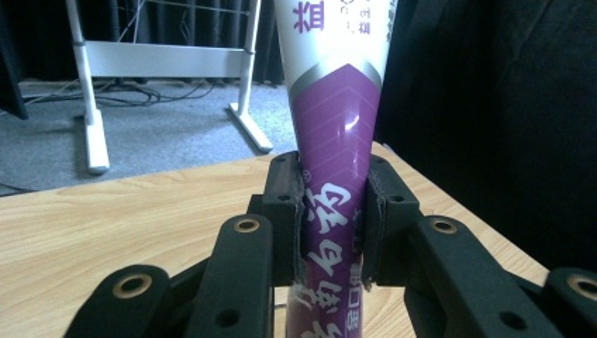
**Question:** From where this photo was taken, how far away is the point at (275, 86)?
**Answer:** 2.423 metres

**Question:** Depth to the purple-and-white printed tube at pixel (337, 148), please.
**Answer:** 0.084 metres

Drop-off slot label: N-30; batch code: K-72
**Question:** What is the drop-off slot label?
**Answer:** N-30

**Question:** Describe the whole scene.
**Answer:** A black two-jawed gripper is squeezing a shiny purple and white tube printed with white and purple characters. Below it is a light wood-grain tabletop. Behind are a white metal stand on grey carpet, some loose cables and dark drapery.

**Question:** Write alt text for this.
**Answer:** A black robotic gripper holds a purple and white printed tube above a light wooden table.

**Question:** In this picture, how far from the camera is the point at (428, 123)?
**Answer:** 1.398 metres

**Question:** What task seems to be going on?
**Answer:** Gripping and holding a tube

